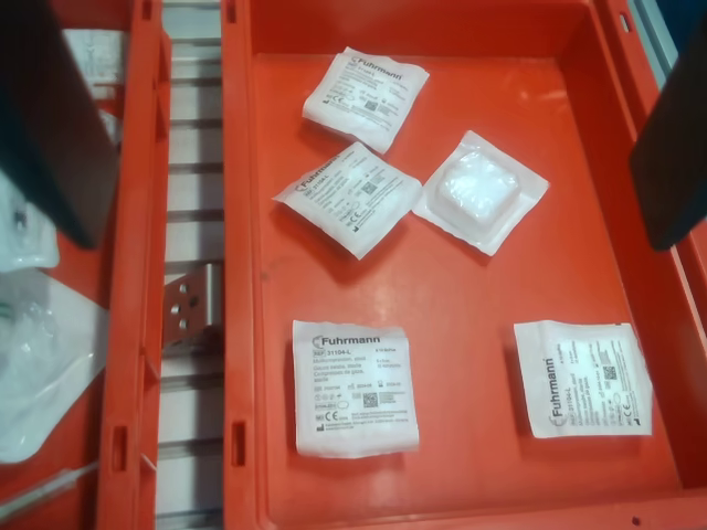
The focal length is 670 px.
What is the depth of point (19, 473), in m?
0.38
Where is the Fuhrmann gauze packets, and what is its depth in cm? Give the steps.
Location: (355, 385)
Edge pixels: (353, 325), (358, 457)
Size in the image = sqrt((358 - 353)^2 + (457 - 325)^2) = 132 px
Physical size ≈ 8.0 cm
Depth = focal length * physical size / size in the image = 670 * 8.0 / 132 = 40.6 cm
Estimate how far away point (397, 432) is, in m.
0.39
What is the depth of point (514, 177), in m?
0.48
